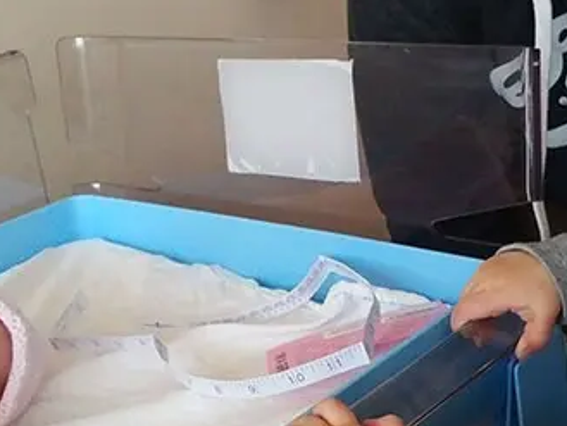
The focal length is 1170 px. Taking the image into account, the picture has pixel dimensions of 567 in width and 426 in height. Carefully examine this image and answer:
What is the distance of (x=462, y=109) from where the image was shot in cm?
114

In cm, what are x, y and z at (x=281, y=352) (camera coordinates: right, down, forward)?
(0, 11, 96)

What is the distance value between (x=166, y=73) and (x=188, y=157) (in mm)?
99

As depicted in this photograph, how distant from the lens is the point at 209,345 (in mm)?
994

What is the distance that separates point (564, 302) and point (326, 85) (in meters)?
0.40

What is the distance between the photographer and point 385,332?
94 cm

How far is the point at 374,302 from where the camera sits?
972mm

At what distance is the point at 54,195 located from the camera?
4.52 ft

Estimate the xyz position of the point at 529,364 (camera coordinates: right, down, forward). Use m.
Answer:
(0.18, 0.11, 0.86)

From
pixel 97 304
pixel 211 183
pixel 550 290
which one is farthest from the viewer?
pixel 211 183

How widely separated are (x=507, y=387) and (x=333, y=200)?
0.42m

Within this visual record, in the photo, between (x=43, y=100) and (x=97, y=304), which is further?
(x=43, y=100)

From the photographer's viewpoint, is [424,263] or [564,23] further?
[564,23]

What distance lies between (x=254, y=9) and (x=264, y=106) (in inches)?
17.1

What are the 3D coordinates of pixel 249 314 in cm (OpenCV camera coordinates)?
(-3, 9, 104)

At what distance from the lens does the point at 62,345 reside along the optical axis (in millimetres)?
1018

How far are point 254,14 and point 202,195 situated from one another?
42 centimetres

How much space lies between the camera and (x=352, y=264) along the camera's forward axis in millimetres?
1078

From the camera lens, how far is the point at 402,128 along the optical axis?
1187 millimetres

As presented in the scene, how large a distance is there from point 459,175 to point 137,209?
1.09 ft

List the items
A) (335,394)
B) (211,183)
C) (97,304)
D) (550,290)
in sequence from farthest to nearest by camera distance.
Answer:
1. (211,183)
2. (97,304)
3. (550,290)
4. (335,394)

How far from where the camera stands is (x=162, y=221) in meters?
1.21
